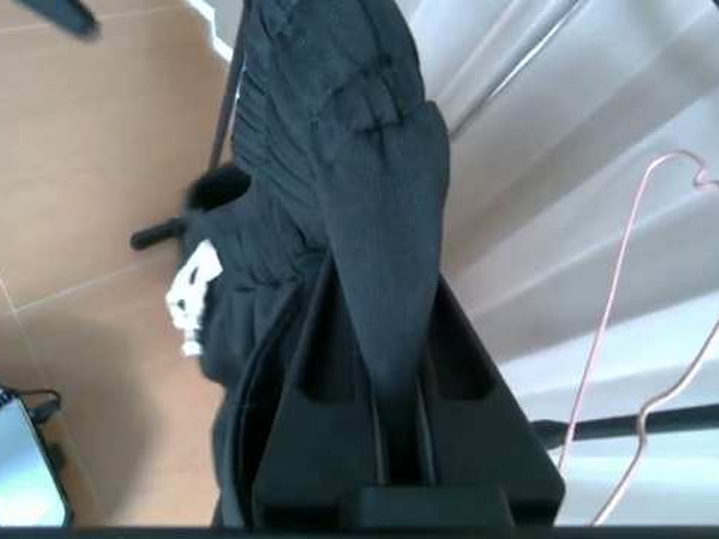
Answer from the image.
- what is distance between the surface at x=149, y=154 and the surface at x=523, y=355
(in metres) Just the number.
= 1.16
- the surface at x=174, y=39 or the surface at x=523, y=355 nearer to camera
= surface at x=523, y=355
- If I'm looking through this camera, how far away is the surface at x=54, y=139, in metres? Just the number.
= 1.29
